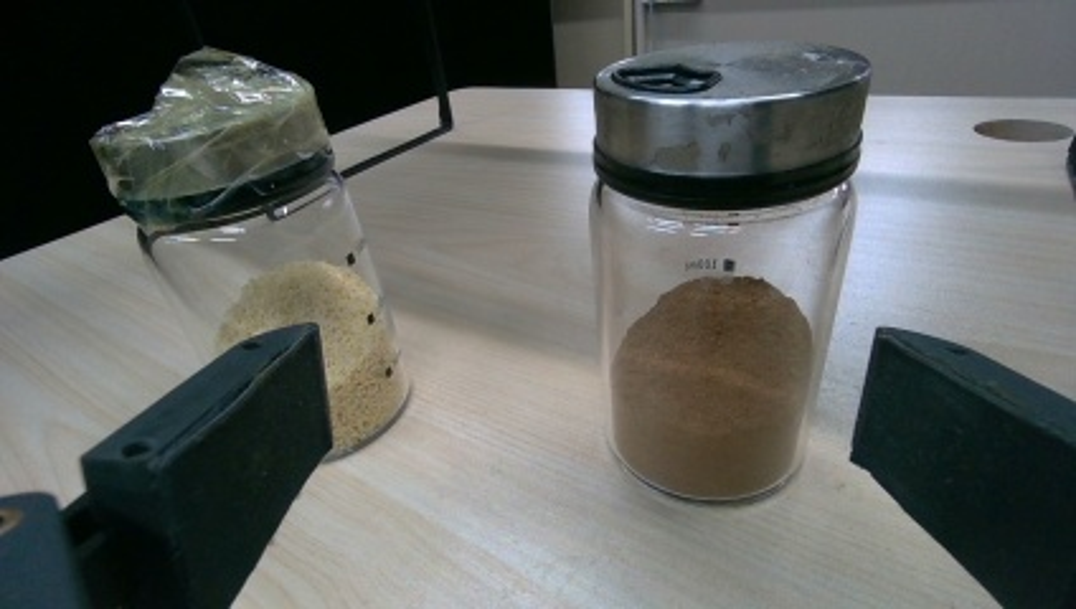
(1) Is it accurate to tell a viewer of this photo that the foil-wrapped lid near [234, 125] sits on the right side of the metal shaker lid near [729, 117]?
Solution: No.
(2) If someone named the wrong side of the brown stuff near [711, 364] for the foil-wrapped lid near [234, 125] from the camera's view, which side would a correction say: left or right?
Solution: Left.
